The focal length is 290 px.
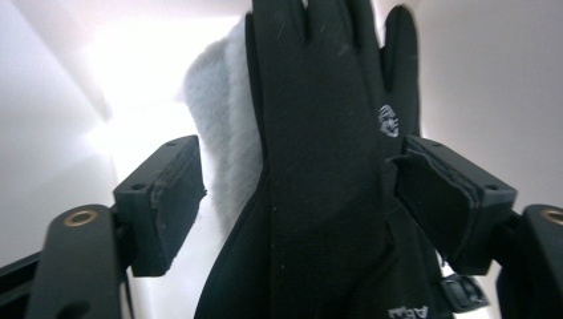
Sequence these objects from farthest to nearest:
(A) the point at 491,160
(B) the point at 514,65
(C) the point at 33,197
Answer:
(B) the point at 514,65
(A) the point at 491,160
(C) the point at 33,197

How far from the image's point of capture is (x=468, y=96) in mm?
225

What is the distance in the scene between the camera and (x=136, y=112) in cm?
19.0

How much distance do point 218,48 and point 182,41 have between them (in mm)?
25

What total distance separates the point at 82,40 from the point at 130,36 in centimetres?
2.8

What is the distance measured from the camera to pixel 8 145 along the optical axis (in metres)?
0.151

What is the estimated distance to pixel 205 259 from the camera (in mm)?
177

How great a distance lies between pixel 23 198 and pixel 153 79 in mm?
102

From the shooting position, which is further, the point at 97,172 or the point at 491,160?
the point at 491,160

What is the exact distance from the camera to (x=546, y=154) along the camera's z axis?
22.1 cm

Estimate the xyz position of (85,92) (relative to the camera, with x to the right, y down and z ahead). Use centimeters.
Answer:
(-12.3, -4.2, 17.9)

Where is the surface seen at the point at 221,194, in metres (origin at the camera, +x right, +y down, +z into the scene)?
(-0.039, 0.023, 0.186)

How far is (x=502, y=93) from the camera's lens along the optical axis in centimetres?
22.9

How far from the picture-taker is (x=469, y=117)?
22.1cm

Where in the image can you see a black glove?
(319, 153)

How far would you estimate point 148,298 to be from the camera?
0.168 metres

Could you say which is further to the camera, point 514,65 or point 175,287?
point 514,65

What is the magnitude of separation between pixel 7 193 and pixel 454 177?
0.688ft
